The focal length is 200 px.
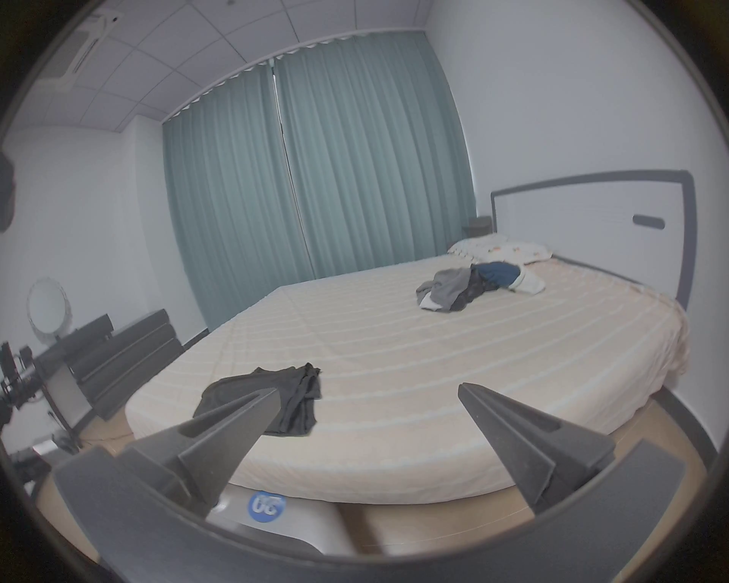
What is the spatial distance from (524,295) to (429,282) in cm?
38.1

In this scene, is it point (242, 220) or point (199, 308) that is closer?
point (242, 220)

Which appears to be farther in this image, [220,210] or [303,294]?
[220,210]

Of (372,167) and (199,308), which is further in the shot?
(199,308)

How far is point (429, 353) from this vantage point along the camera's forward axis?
47.9 cm

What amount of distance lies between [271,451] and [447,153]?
2.246 m

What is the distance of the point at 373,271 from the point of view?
1.494 meters

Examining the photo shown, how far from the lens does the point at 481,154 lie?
4.355ft

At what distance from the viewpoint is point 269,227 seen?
1.763 meters

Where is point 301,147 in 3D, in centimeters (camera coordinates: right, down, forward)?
(-58.5, -134.1, 152.4)

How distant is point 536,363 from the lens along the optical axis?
1.092ft

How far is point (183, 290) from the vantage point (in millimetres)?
1814

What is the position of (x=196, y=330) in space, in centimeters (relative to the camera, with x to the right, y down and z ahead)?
(-203.3, 45.9, 190.6)

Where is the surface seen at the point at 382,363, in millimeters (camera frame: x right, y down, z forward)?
(46, 181, 481)

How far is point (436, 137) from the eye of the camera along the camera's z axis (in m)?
1.484

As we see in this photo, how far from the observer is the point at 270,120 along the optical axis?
4.639ft

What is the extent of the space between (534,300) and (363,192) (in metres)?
1.565

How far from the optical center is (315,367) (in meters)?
0.492

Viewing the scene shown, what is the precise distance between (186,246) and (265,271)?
1147 mm

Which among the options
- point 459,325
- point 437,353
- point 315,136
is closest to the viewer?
point 437,353

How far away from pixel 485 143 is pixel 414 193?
762 mm

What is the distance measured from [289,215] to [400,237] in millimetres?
1071

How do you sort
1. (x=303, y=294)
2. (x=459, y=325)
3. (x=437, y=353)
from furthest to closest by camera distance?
(x=303, y=294) → (x=459, y=325) → (x=437, y=353)
